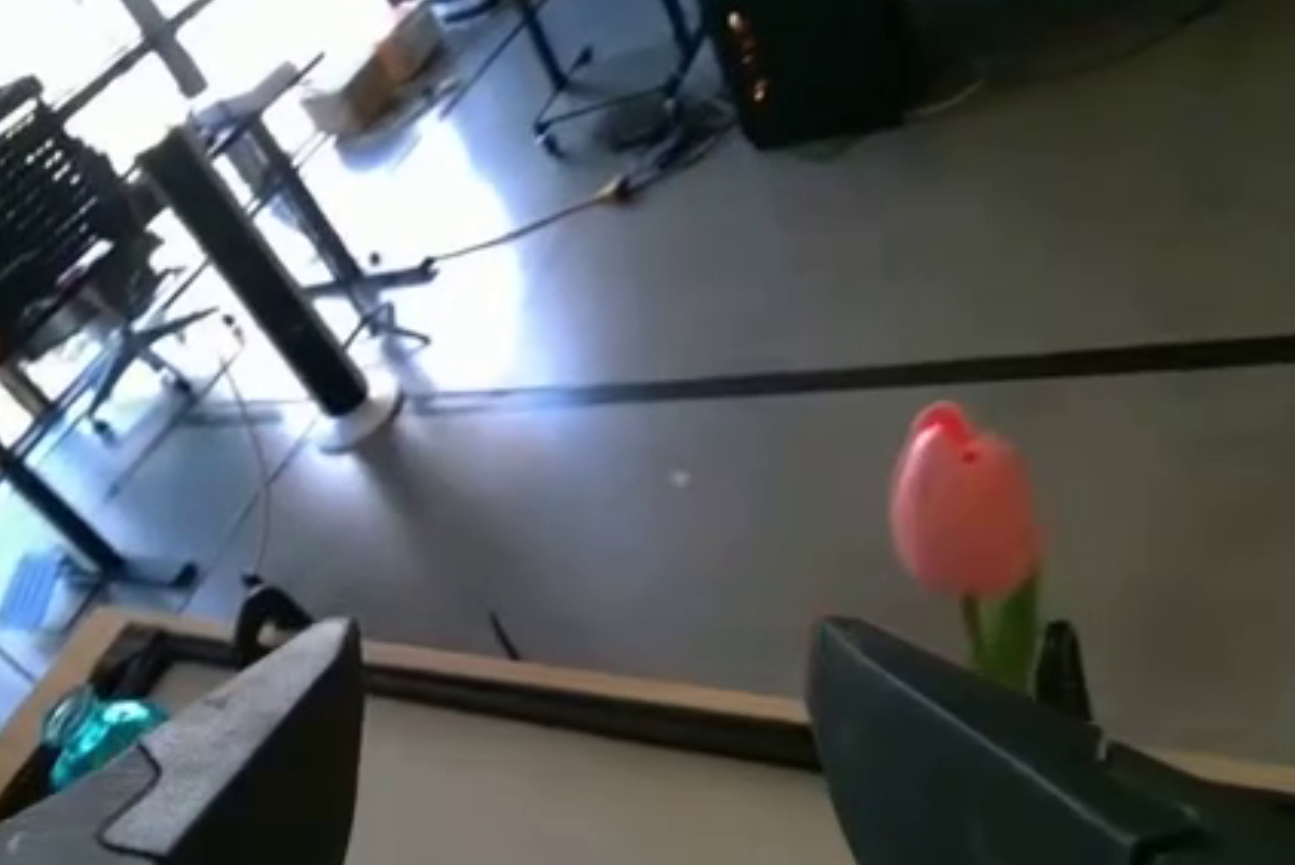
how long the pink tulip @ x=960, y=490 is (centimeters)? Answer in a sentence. Physically, the pink tulip @ x=960, y=490 is about 4.3 cm in length.
